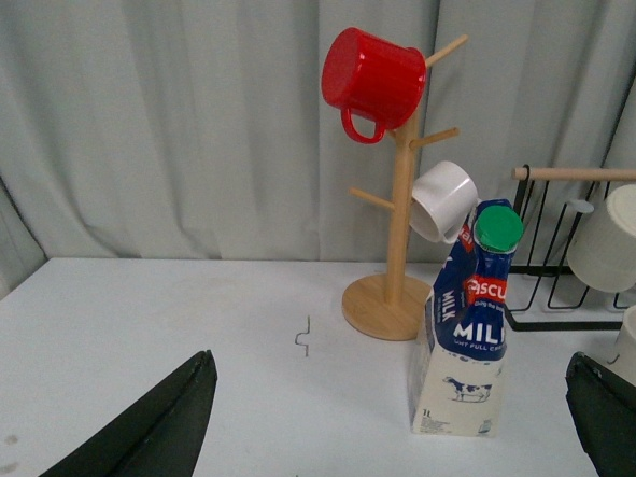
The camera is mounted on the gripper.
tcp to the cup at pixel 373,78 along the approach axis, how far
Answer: 30.7 centimetres forward.
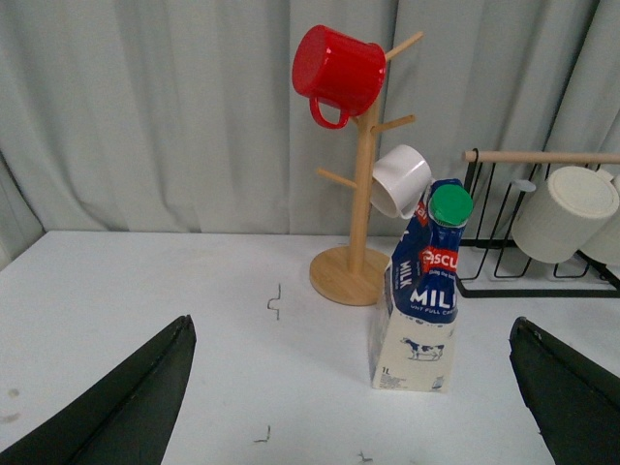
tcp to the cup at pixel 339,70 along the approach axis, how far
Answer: 30.8 centimetres forward.
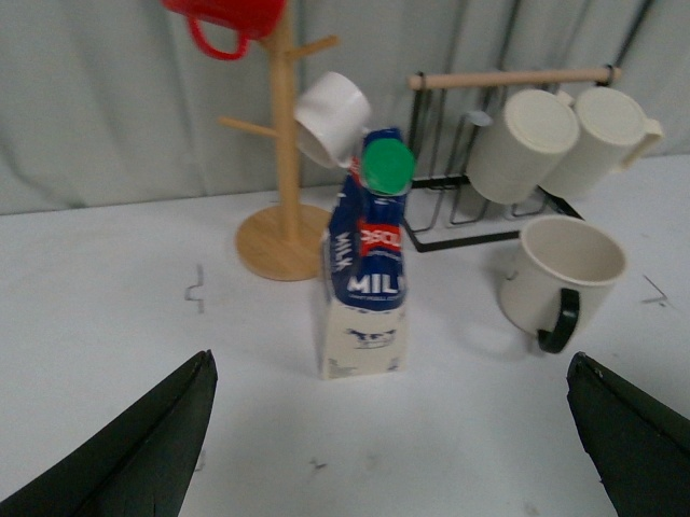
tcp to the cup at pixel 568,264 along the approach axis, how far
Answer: 29.9 centimetres forward.
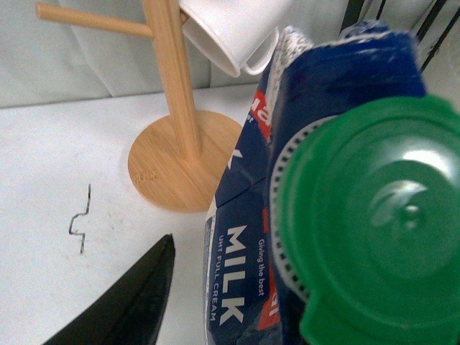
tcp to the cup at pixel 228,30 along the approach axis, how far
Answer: 12.4 centimetres forward.
